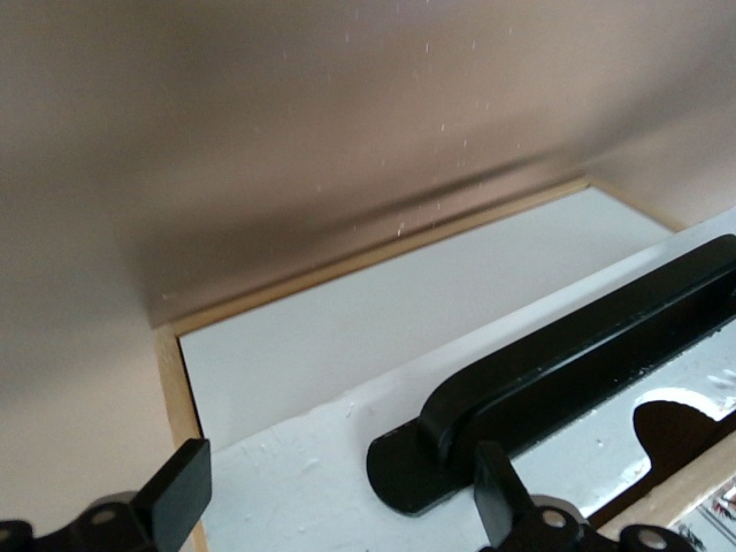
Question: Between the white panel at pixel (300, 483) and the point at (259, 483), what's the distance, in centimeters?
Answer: around 1.7 centimeters

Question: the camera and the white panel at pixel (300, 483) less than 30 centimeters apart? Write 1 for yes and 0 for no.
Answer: 1

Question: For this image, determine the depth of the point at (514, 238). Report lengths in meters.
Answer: around 0.334 meters

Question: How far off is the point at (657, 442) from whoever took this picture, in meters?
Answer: around 0.181 meters

